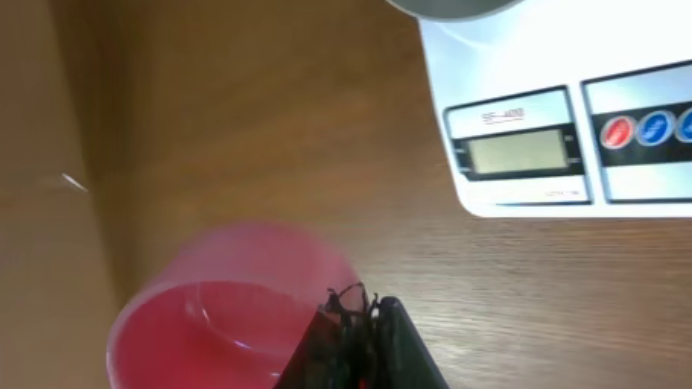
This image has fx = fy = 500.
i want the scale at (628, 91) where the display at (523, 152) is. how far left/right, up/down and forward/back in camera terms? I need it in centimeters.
3.1 cm to the left, 2.6 cm down, 4.0 cm forward.
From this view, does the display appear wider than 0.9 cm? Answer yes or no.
Yes.
